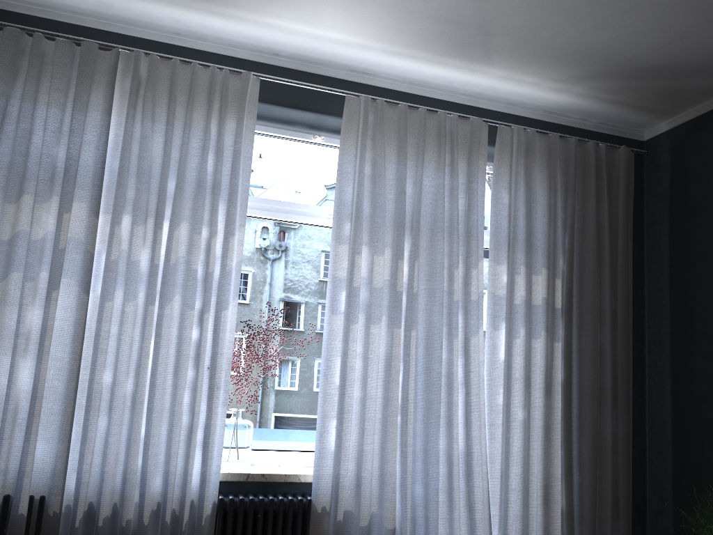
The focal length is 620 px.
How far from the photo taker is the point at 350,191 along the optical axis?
10.4ft

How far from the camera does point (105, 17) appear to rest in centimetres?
307

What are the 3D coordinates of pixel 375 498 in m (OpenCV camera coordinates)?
(0.09, 1.07, 2.99)

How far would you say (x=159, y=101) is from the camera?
2.95 meters

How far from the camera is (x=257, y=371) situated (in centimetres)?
329

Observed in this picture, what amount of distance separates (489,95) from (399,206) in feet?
3.26

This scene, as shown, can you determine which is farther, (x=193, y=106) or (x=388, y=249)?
(x=388, y=249)

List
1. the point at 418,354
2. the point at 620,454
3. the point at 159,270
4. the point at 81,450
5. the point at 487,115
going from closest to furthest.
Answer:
the point at 81,450, the point at 159,270, the point at 418,354, the point at 620,454, the point at 487,115

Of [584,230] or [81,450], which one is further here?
[584,230]

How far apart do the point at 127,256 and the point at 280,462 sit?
1.32 m

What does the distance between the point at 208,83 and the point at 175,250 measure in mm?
849

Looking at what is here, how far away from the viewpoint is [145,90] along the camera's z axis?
2.90m

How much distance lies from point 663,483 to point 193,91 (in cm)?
333

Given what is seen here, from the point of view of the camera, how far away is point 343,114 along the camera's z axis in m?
3.22

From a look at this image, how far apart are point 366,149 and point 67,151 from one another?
1.43 meters

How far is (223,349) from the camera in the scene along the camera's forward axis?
284 centimetres

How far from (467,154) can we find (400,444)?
5.22ft

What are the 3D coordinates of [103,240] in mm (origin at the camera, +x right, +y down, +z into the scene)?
(-1138, -165, 2777)

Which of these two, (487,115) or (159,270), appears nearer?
(159,270)

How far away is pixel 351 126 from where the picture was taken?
3217 mm

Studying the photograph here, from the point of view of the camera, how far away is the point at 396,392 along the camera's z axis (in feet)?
9.98

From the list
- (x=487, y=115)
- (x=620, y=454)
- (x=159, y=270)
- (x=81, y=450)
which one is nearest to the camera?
(x=81, y=450)

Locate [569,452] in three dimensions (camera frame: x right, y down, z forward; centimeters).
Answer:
(113, 93, 328)
